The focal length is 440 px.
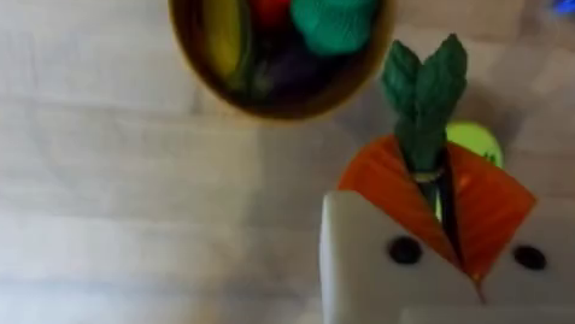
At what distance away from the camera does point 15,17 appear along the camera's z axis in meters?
0.353

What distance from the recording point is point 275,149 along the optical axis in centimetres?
39.6

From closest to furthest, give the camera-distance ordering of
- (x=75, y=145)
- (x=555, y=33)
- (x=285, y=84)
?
(x=285, y=84), (x=75, y=145), (x=555, y=33)

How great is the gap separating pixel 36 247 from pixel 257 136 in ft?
0.677

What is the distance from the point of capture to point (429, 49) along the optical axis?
401 mm

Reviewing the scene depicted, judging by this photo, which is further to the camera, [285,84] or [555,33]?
[555,33]

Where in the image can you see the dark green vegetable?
[423, 93]

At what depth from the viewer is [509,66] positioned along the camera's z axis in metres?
0.415

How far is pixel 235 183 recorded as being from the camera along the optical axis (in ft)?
1.297

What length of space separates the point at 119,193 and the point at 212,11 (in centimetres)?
17.6

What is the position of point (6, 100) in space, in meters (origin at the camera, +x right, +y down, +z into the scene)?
(-0.224, -0.049, 0.361)

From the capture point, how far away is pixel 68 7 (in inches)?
14.04

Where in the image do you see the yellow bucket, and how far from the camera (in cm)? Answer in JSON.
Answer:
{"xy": [186, 36], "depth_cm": 29.4}

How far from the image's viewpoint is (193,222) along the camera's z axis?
0.395 meters

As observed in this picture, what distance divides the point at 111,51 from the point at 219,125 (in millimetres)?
106

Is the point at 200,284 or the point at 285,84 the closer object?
the point at 285,84

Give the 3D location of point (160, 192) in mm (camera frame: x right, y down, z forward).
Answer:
(-109, 26, 388)

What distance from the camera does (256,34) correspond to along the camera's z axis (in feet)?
1.056

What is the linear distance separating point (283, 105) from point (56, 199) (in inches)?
8.30
